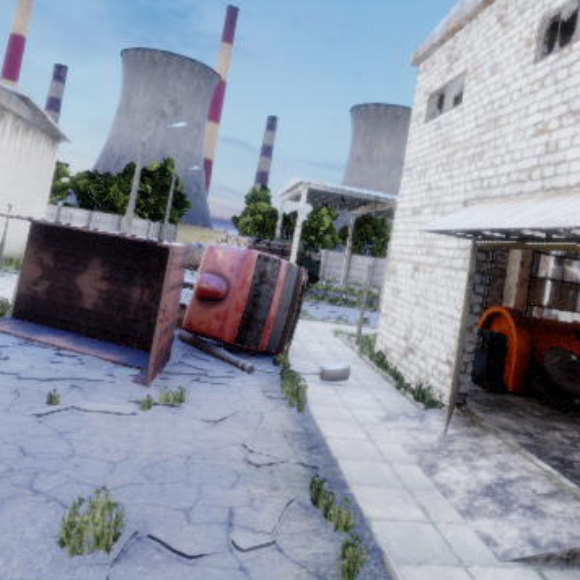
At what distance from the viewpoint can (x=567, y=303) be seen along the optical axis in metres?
68.4

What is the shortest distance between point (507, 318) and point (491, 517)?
835 cm

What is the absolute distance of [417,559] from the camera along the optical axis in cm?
684

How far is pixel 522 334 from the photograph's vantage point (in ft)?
48.1

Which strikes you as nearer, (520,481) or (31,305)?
(520,481)

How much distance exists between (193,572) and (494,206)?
8.60 meters

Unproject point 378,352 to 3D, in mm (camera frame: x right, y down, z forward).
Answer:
(3159, 2054, 18348)

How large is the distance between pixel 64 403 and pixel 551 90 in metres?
11.4

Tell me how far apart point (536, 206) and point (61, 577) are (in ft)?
27.7

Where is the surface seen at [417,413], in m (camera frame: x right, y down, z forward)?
(3.04, 2.77, 12.42)

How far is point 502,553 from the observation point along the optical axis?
7.18 meters

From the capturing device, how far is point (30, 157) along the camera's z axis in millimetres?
30432

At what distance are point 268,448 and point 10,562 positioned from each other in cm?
441

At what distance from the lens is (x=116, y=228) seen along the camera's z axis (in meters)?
52.0

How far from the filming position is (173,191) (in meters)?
61.7

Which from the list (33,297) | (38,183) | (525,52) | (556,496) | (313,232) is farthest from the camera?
(313,232)

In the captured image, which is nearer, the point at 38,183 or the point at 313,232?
the point at 38,183

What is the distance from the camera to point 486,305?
19.3m

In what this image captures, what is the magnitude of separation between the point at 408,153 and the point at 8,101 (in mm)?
20320

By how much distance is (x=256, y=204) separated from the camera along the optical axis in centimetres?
7057

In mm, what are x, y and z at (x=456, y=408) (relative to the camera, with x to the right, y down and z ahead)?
(4012, 2715, 12548)

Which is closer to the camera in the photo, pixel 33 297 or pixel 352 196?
pixel 33 297

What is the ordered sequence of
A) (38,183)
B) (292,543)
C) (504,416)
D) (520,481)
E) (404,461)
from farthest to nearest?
(38,183), (504,416), (404,461), (520,481), (292,543)
